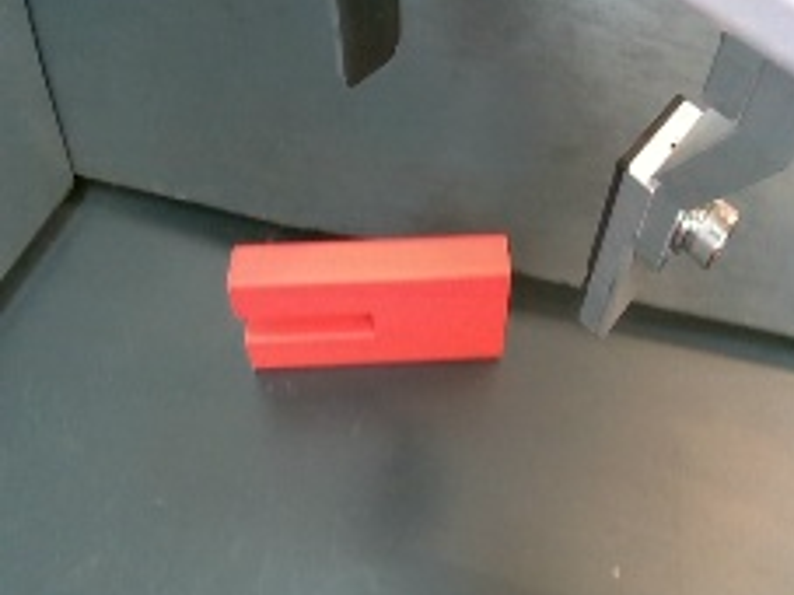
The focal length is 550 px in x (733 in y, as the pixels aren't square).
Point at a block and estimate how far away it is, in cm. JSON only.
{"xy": [372, 306], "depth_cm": 20.0}
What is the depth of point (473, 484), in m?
0.197
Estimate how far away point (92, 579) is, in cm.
17.9
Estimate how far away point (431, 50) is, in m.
0.233
